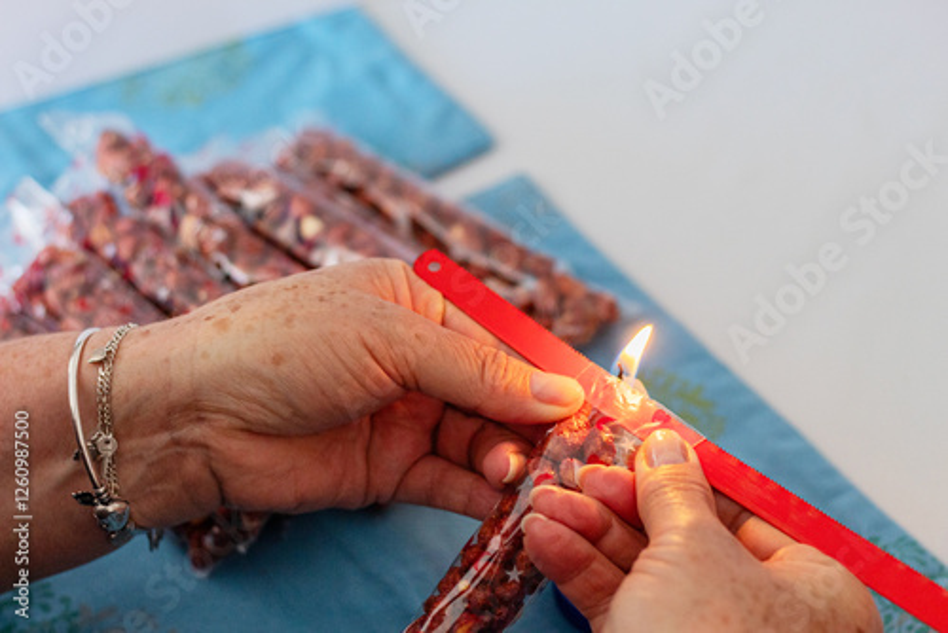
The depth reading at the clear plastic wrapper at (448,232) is 477 mm.
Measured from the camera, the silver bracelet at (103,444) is 361 mm away.
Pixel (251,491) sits 375 mm from the camera.
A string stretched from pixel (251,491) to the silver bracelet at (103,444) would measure 48 mm.
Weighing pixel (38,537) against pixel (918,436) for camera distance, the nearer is pixel (38,537).
